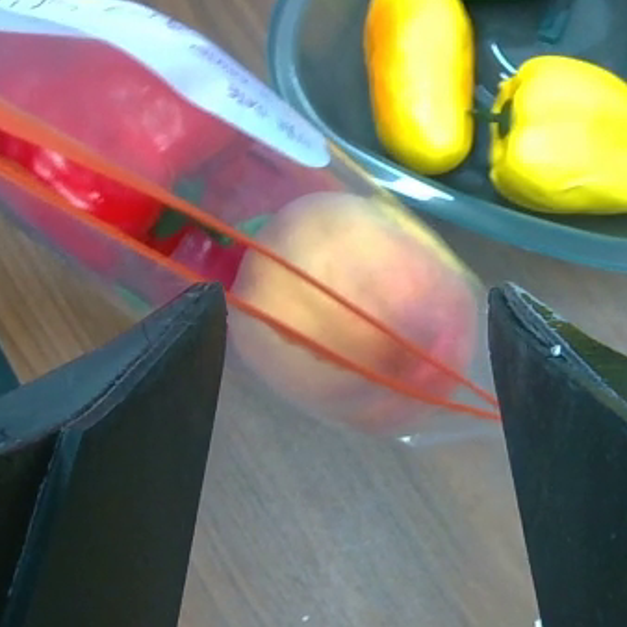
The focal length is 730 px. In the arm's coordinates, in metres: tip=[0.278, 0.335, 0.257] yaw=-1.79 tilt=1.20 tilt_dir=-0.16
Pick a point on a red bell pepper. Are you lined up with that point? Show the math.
Red bell pepper: at (95, 132)
Where the gripper would land if lowered vertically: (419, 387)
Error right in the picture: about -0.057 m
Error up in the picture: about 0.036 m
Picture right, in the arm's axes = (cos(yaw), sin(yaw)) = (cos(-1.79), sin(-1.79)) = (-0.217, -0.976)
Picture up, in the arm's axes = (-sin(yaw), cos(yaw)) = (0.976, -0.217)
Move = error right * picture right + error up * picture up = -0.057 * (-0.217, -0.976) + 0.036 * (0.976, -0.217) = (0.048, 0.048) m
Target = tip + move = (0.278, 0.335) + (0.048, 0.048) = (0.326, 0.383) m
Distance to move = sqrt(0.048^2 + 0.048^2) = 0.068 m
Lined up (within 0.02 m)? 0.068 >= 0.02, so no
